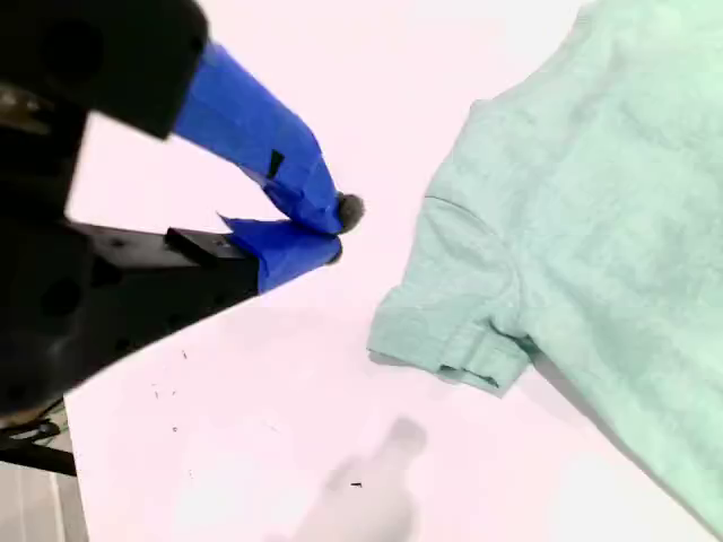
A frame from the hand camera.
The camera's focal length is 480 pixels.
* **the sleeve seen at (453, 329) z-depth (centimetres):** 19.2
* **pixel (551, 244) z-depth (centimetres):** 19.0
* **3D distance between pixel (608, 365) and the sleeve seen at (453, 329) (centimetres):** 5.6
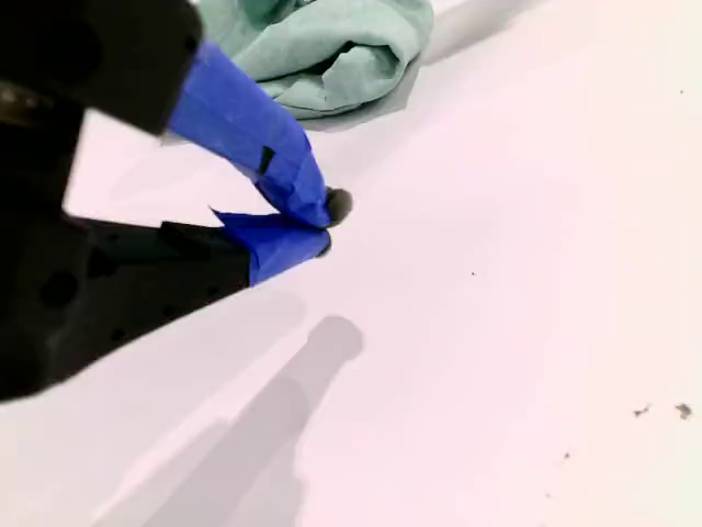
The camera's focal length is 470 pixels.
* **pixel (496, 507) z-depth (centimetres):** 9.3
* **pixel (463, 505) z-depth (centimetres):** 9.5
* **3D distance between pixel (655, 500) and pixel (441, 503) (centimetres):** 3.8
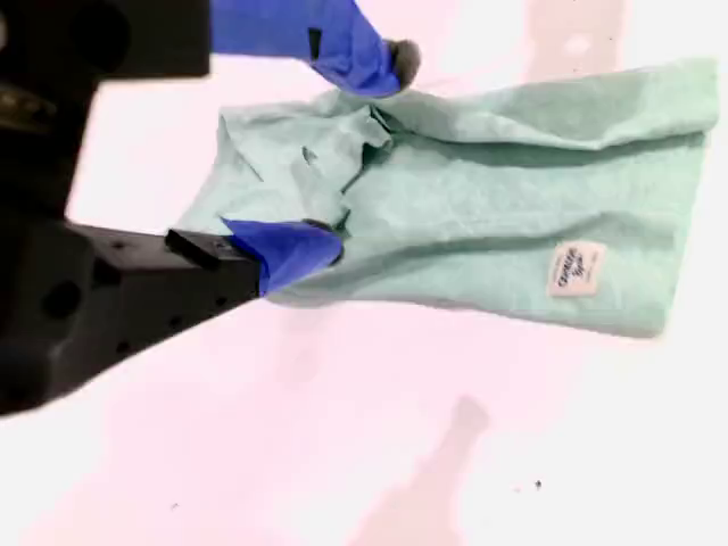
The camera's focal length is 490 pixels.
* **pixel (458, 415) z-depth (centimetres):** 19.3
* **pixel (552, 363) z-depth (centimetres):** 18.0
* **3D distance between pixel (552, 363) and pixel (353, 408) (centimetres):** 9.0
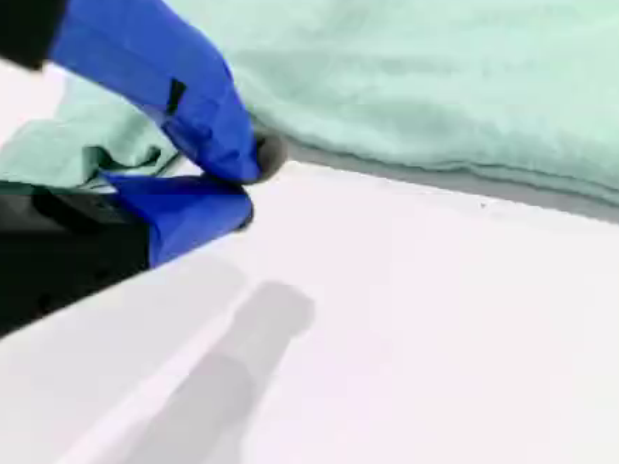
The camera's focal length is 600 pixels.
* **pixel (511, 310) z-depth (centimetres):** 11.7
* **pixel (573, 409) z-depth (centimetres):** 9.9
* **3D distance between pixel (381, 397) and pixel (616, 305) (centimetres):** 4.6
